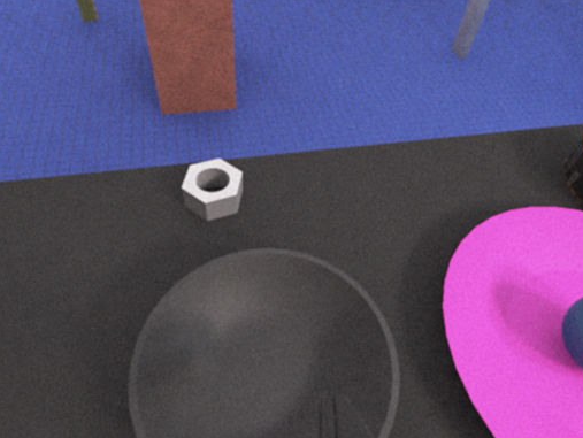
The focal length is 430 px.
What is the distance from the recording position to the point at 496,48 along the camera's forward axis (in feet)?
6.913

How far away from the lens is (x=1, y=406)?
0.195m

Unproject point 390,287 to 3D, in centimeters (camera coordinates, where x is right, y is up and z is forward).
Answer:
(5.6, -3.9, 24.2)

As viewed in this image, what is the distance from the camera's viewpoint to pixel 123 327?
0.219 m

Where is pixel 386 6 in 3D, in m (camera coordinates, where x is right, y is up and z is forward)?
(0.526, 1.168, 2.310)

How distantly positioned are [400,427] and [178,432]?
0.316 ft

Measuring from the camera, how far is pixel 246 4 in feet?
7.219

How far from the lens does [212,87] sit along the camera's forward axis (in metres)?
1.557

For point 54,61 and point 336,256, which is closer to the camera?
point 336,256

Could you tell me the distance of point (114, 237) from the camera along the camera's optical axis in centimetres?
25.2

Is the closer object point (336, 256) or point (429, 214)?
point (336, 256)

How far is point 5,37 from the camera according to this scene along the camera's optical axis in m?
1.849

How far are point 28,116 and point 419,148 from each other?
162.9 centimetres

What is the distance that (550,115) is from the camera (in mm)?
1783

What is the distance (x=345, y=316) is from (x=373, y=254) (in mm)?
56

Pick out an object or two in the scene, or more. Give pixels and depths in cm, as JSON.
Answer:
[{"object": "nut", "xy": [211, 178], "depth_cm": 27.4}, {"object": "bowl", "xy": [255, 361], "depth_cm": 20.8}, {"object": "plate", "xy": [529, 358], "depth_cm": 21.7}]

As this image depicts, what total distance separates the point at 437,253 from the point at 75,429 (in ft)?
0.666
